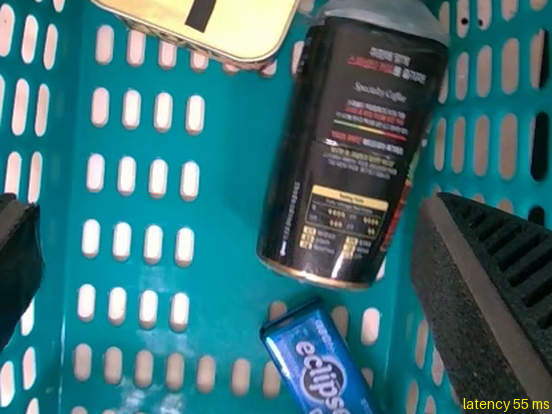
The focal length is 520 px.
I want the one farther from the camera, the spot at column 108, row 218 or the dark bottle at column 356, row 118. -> The spot at column 108, row 218.
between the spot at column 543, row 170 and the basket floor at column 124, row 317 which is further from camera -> The basket floor at column 124, row 317 is further.
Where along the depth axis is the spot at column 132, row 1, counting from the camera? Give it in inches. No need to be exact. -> Looks like 9 inches.
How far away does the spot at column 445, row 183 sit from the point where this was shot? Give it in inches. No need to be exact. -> 10 inches or so.
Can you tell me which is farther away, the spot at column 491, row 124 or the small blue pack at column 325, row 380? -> The farther one is the small blue pack at column 325, row 380.
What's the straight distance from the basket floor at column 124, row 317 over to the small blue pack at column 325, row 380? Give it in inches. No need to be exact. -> Roughly 5 inches in a straight line.
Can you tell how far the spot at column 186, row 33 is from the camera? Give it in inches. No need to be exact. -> The depth is 9 inches.
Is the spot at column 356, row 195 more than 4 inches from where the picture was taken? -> yes
